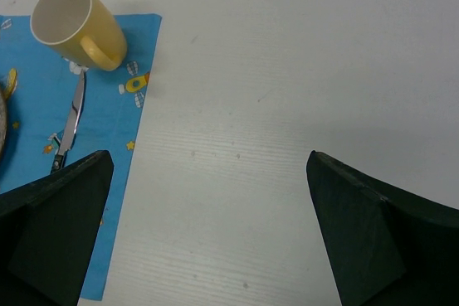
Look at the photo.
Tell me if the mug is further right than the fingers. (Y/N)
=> N
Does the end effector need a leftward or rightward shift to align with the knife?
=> left
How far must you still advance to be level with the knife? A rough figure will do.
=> 20 centimeters
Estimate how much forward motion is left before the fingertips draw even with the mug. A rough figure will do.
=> 26 centimeters
